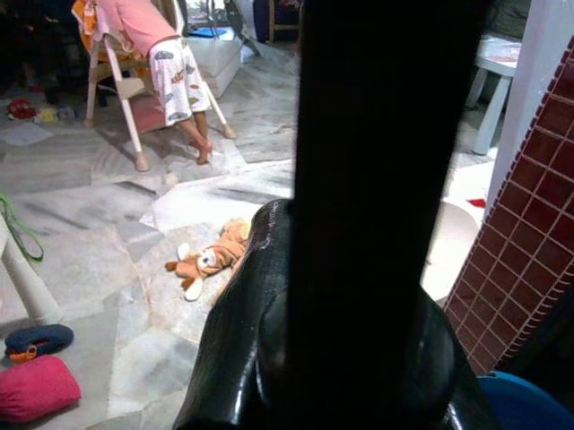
1. Which is closer: the point at (490, 359), the point at (520, 293)?
The point at (520, 293) is closest.
2. Is the camera more than 620 mm away from the point at (89, 17)?
yes
3. What's farther from the viewpoint: the point at (174, 30) or the point at (482, 332)?
I'd go with the point at (174, 30).
